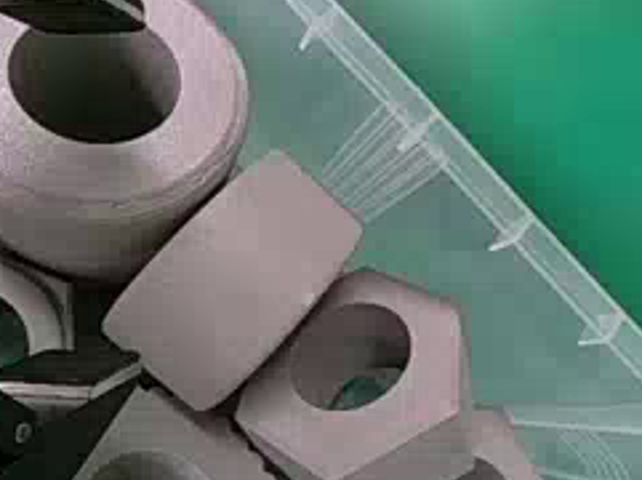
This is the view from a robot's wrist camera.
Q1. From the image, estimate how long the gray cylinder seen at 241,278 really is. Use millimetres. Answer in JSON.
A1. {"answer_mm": 84}

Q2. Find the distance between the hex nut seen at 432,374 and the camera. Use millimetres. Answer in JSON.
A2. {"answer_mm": 214}

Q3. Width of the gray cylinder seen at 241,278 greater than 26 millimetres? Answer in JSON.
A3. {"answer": true}

